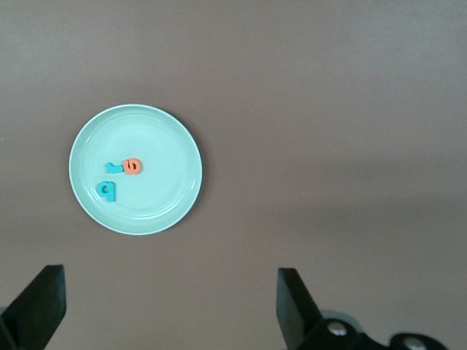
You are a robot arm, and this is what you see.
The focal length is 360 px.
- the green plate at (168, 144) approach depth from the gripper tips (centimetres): 38.6
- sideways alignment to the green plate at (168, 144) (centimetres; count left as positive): 3.1
